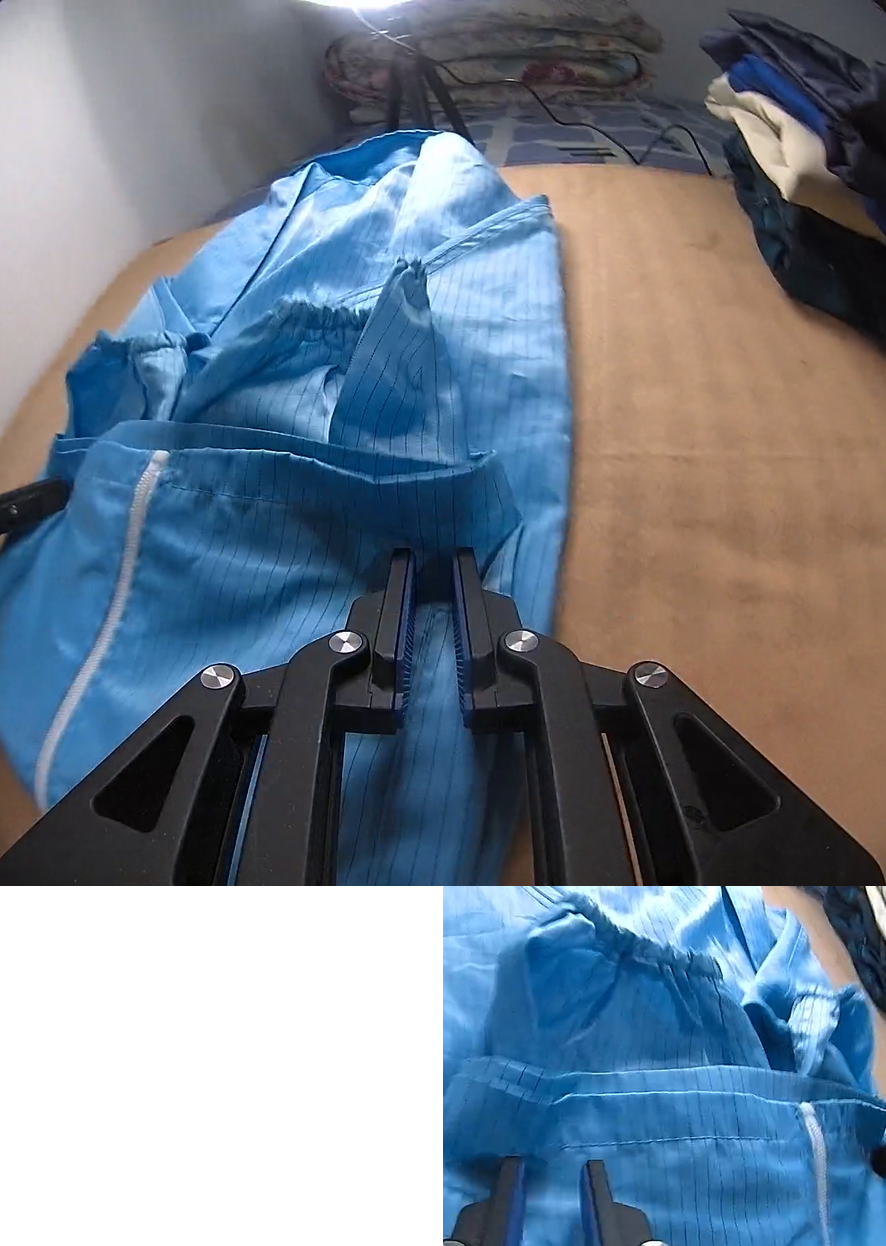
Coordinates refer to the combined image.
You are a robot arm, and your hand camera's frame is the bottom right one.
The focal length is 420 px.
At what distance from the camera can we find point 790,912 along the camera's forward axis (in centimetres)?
35.8

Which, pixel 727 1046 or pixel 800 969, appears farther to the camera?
pixel 800 969

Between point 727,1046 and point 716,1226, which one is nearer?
point 716,1226

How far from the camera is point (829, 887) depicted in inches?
21.36

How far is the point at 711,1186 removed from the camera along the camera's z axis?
140 mm

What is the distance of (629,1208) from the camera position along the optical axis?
96mm

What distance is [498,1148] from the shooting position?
0.355 feet

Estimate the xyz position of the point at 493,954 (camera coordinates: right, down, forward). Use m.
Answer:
(-0.065, -0.044, 0.147)

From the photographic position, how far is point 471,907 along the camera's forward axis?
0.501 ft

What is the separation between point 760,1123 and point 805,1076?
4.9 centimetres

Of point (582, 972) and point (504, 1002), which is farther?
point (582, 972)

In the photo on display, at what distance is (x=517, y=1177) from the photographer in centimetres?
10.1

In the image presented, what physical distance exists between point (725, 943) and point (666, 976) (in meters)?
0.12

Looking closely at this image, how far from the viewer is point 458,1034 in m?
0.12

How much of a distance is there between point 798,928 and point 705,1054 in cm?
23.0

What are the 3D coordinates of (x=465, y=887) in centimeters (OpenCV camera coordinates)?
(-8.4, -8.1, 15.8)

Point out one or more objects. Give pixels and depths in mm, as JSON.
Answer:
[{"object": "white zipper", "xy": [817, 1160], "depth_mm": 176}]

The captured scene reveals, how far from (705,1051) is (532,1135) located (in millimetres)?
86
